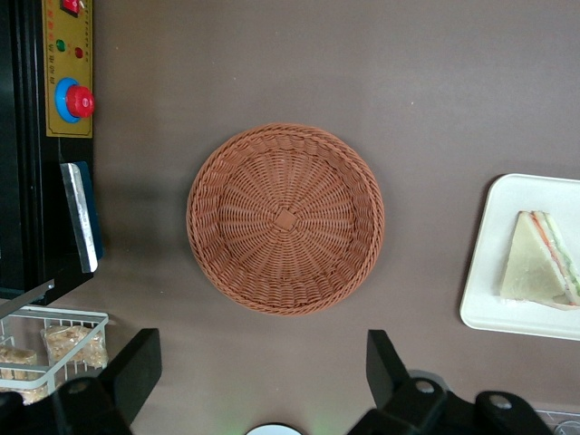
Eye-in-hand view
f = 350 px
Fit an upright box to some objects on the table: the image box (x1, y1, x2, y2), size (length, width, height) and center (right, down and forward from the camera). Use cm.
round brown wicker basket: [187, 123, 384, 315]; [28.4, 28.1, 5.9]; [-0.7, 0.4, 54.5] cm

